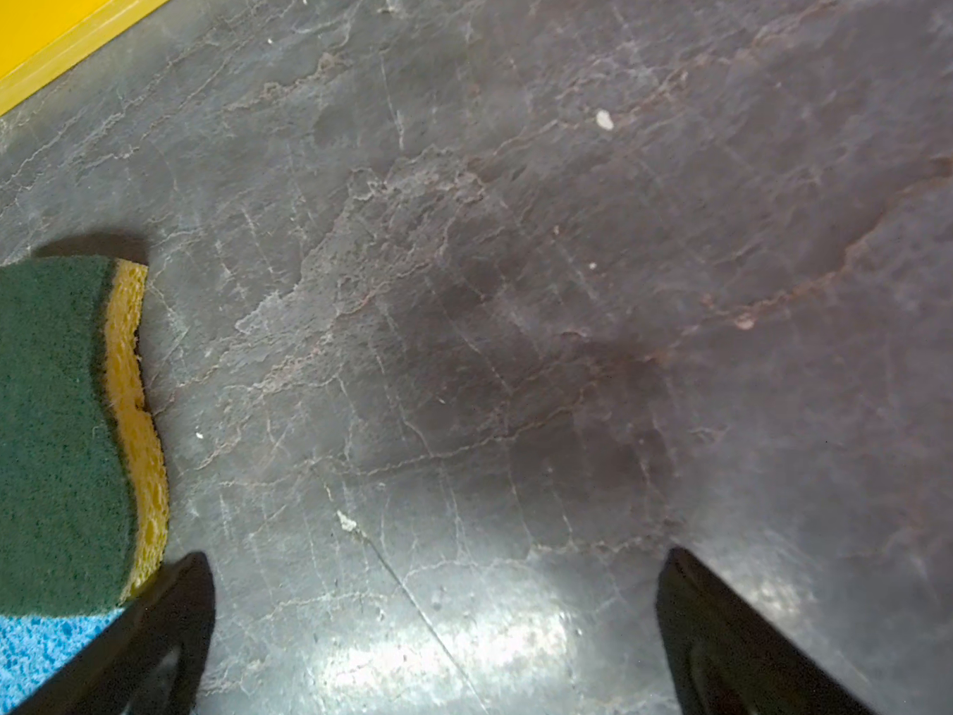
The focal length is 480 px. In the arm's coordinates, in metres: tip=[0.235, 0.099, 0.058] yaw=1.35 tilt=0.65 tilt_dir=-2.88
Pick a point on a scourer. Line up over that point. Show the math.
Scourer: pixel (39, 434)
Spot straight below the gripper: (476, 509)
Error right in the picture ≈ -0.141 m
Error up in the picture ≈ 0.018 m
Picture right, in the arm's axes = (cos(yaw), sin(yaw)) = (cos(1.35), sin(1.35)) = (0.219, 0.976)
Picture up, in the arm's axes = (-sin(yaw), cos(yaw)) = (-0.976, 0.219)
Move = error right * picture right + error up * picture up = -0.141 * (0.219, 0.976) + 0.018 * (-0.976, 0.219) = (-0.048, -0.134) m
Target = tip + move = (0.235, 0.099) + (-0.048, -0.134) = (0.187, -0.035) m
Length of the move = sqrt((-0.048)^2 + (-0.134)^2) = 0.142 m
Lined up before moving (within 0.02 m)? 0.142 >= 0.02, so no
